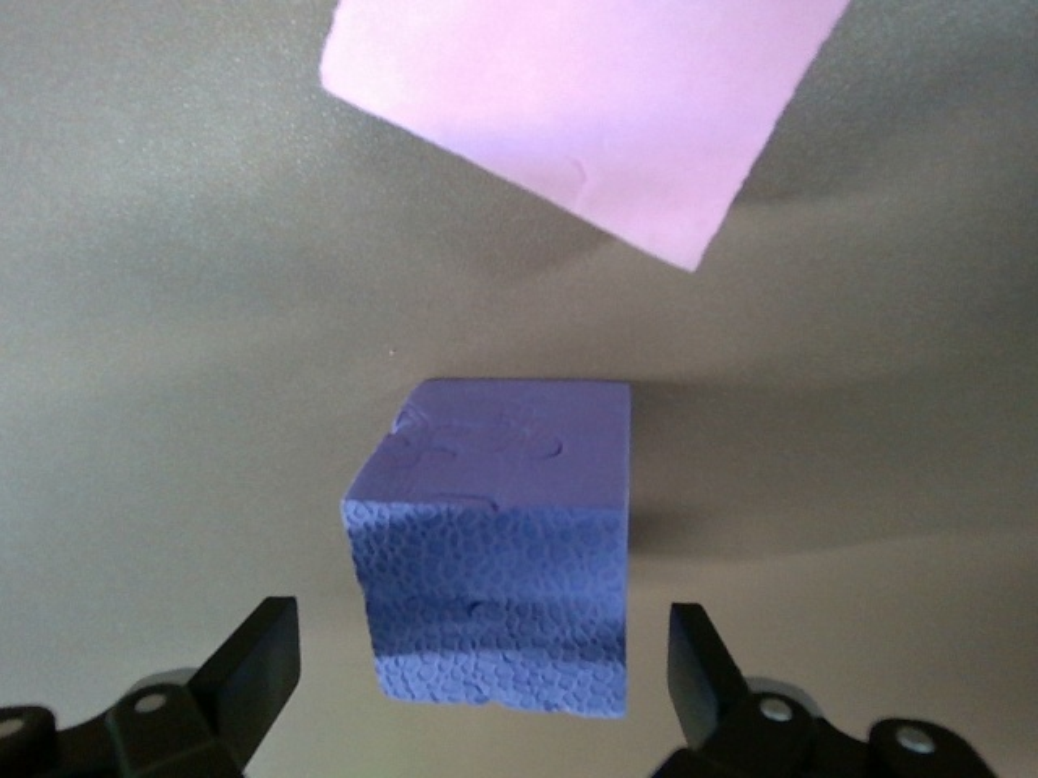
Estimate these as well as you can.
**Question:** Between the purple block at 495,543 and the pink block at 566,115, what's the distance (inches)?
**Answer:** 3.1 in

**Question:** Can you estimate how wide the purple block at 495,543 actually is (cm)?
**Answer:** 5.5 cm

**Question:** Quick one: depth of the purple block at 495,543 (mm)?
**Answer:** 123 mm

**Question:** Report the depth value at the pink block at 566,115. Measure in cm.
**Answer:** 8.6 cm

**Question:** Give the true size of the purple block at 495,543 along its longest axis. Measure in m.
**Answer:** 0.080 m

